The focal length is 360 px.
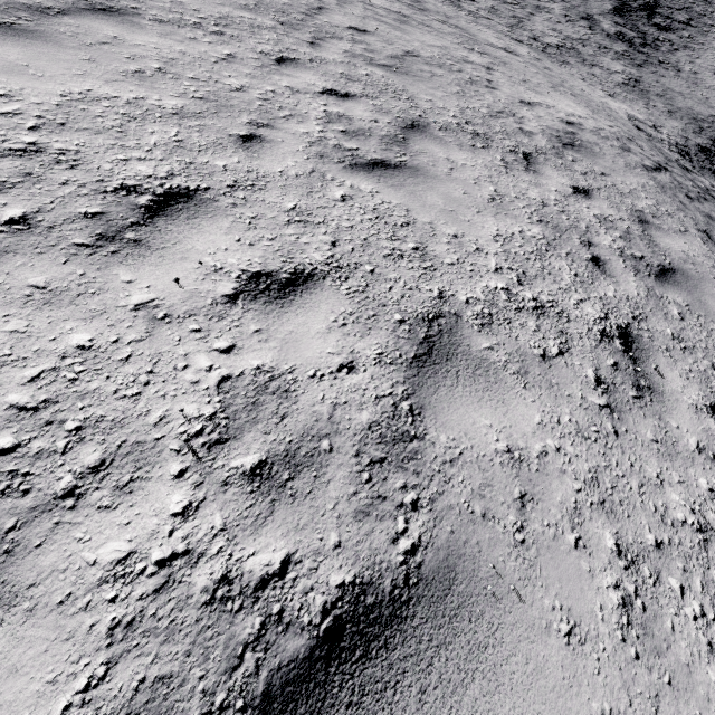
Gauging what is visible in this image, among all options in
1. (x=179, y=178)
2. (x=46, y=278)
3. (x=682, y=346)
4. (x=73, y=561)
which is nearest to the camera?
(x=73, y=561)

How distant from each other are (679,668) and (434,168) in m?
4.75

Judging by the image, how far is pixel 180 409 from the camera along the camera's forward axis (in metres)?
1.67

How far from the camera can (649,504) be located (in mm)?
2311

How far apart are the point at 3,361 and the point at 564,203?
6.24 metres

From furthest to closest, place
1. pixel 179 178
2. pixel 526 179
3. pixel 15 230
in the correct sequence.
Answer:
pixel 526 179 > pixel 179 178 > pixel 15 230

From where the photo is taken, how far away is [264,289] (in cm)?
233

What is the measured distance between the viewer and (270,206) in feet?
9.57

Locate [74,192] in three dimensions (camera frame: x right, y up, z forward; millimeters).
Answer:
(-1866, 1086, 2355)

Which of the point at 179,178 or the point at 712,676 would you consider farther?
the point at 179,178

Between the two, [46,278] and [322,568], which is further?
[46,278]

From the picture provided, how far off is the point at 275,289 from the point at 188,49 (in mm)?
4235

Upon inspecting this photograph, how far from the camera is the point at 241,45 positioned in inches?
201

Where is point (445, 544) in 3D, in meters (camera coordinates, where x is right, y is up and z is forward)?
(0.42, -0.89, 1.70)

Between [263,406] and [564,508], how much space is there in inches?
71.0

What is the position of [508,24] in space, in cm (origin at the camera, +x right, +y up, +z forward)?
(961, 2116, 2269)

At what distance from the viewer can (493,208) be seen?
427 centimetres

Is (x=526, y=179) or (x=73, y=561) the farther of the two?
(x=526, y=179)

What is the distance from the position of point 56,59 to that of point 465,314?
4431mm

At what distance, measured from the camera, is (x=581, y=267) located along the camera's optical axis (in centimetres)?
405

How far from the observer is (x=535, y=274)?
11.8 ft

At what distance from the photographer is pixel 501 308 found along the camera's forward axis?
3035 millimetres

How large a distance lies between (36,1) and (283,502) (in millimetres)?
6092
